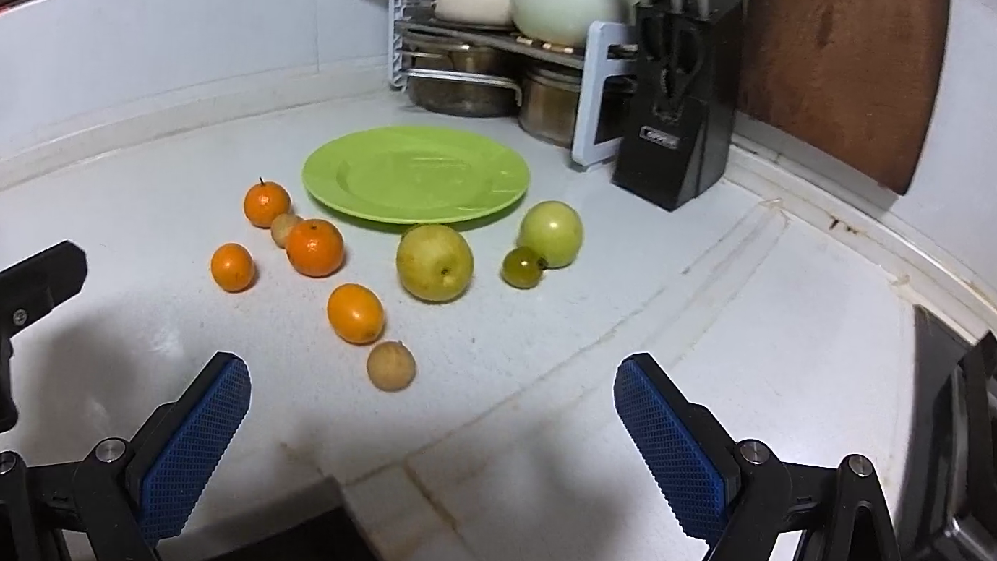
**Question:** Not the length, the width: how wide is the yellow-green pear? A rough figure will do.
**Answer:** ~5 cm

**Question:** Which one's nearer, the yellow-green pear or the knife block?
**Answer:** The yellow-green pear

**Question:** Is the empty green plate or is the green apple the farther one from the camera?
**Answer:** The empty green plate

